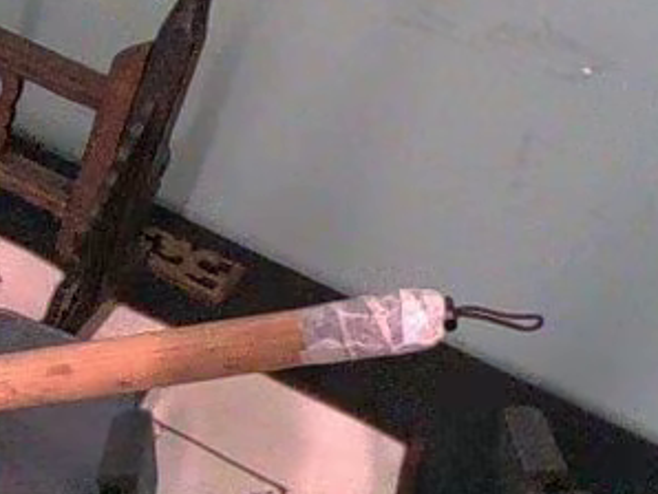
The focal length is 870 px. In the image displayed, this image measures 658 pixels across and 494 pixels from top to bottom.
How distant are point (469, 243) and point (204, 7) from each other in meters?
0.203

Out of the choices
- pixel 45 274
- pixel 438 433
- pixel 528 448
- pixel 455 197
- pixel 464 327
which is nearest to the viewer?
pixel 528 448

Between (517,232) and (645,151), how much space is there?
0.231 feet

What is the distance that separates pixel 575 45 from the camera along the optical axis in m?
0.382

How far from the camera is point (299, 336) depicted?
0.201 metres

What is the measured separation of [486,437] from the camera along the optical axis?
404 millimetres

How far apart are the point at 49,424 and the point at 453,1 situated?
0.258m

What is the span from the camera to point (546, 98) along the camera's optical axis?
0.396 m

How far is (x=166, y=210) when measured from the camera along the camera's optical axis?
457mm

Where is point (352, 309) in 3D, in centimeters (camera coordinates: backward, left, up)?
(-20.2, -0.5, -1.4)

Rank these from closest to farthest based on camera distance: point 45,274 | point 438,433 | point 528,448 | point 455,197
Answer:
point 528,448 < point 45,274 < point 438,433 < point 455,197

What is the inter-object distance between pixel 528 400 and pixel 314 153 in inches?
6.35

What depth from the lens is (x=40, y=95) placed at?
455 mm

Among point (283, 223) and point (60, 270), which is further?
point (283, 223)

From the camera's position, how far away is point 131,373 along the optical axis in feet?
0.665

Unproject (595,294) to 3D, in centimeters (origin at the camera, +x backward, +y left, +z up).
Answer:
(-43.3, -12.9, -2.2)

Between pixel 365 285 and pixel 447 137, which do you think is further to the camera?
pixel 365 285

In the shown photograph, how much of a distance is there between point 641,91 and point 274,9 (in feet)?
0.560

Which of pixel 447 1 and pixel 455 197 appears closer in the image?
pixel 447 1

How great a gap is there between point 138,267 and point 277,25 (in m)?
0.132

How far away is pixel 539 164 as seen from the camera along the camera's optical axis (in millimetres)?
409

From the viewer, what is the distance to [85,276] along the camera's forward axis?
0.310m

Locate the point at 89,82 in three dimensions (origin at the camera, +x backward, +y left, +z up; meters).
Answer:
(-0.299, 0.084, 0.058)
